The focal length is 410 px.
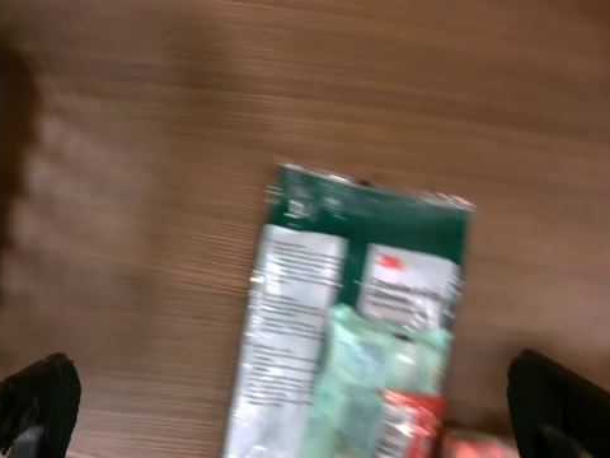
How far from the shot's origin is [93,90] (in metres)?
0.287

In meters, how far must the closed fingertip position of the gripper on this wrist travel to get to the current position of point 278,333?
0.177

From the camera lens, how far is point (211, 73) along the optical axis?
294 mm

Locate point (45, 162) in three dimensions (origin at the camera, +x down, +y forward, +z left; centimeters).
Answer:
(-4.6, 28.1, 18.1)

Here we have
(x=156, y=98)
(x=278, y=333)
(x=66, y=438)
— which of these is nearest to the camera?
(x=66, y=438)

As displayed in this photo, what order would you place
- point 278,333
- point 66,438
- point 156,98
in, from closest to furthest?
1. point 66,438
2. point 278,333
3. point 156,98

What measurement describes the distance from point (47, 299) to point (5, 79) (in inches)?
6.24

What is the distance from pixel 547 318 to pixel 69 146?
0.358 m

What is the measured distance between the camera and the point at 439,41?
307mm

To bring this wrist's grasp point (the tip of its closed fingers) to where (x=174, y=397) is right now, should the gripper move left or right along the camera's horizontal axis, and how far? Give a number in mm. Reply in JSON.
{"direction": "left", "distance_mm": 84}

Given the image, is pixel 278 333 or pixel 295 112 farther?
pixel 295 112

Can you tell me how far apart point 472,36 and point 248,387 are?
297 millimetres

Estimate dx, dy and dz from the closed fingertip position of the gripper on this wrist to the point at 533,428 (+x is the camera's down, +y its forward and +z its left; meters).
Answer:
(0.007, -0.009, -0.051)

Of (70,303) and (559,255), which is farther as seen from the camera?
(559,255)

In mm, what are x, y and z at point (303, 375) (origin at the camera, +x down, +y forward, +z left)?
(95, 266, 1)

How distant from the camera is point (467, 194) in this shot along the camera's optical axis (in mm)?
298

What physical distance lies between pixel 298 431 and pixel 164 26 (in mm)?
296

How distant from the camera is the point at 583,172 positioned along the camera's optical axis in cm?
30.5

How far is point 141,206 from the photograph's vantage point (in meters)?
0.282

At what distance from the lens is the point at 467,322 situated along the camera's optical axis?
29.0 cm

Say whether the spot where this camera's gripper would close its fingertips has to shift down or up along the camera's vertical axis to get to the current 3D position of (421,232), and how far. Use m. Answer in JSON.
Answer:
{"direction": "up", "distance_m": 0.032}

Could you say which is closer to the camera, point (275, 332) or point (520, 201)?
point (275, 332)

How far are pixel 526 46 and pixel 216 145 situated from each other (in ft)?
0.795

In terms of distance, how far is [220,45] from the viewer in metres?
0.296

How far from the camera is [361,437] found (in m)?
0.241

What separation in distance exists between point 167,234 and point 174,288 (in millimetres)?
37

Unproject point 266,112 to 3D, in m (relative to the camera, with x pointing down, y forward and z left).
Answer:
(-0.083, 0.294, 0.028)
